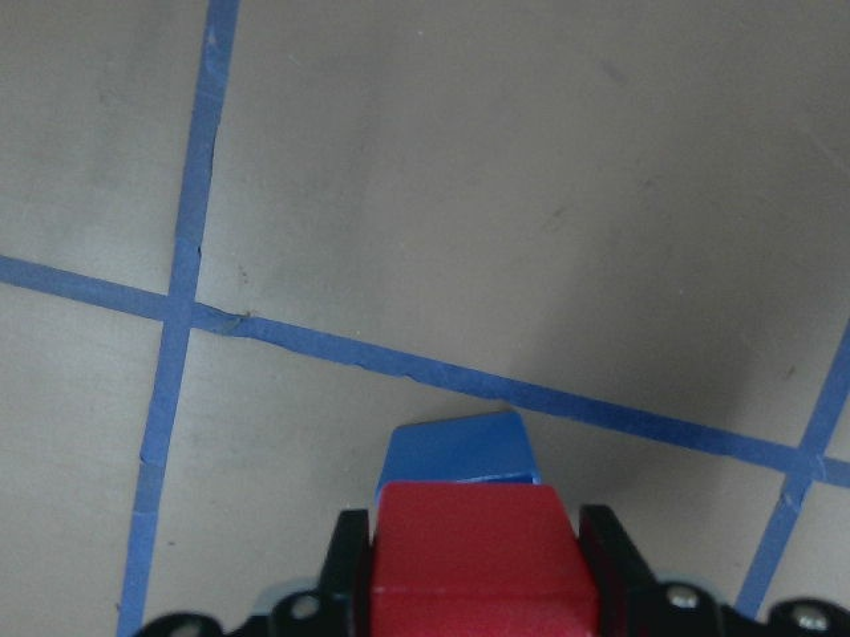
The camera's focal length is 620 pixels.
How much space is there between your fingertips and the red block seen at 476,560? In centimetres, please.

1.9

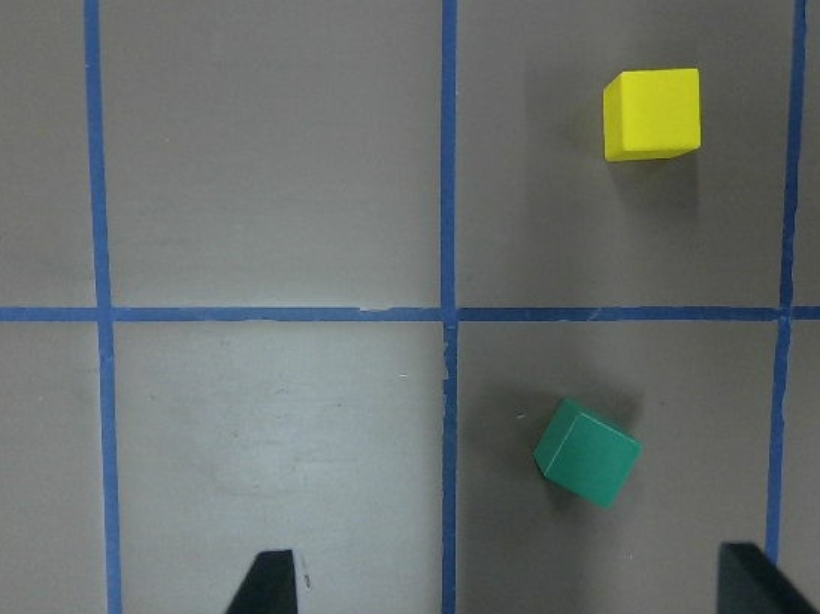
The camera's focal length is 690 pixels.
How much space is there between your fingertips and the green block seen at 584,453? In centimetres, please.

30.2

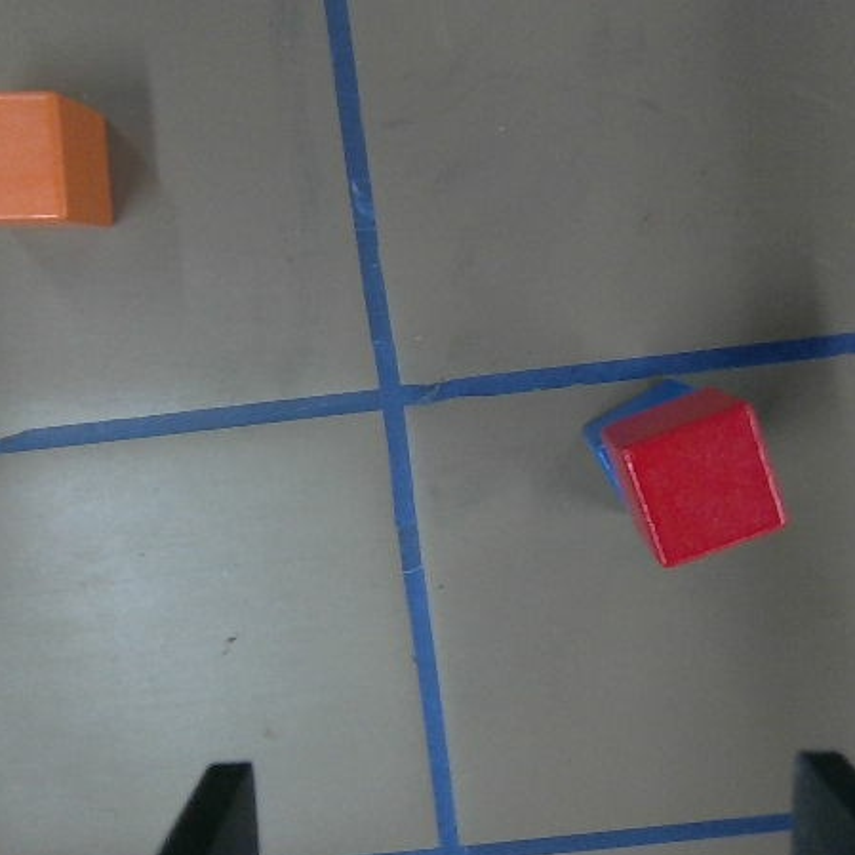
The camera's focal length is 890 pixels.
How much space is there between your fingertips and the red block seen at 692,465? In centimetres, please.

18.0

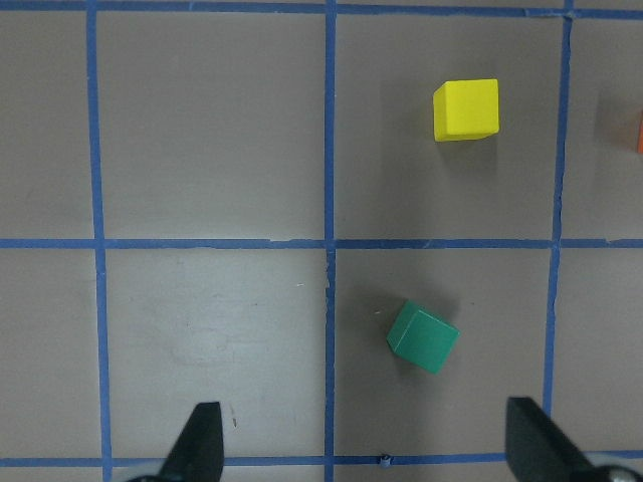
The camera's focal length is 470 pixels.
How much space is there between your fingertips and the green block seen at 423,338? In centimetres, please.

30.4

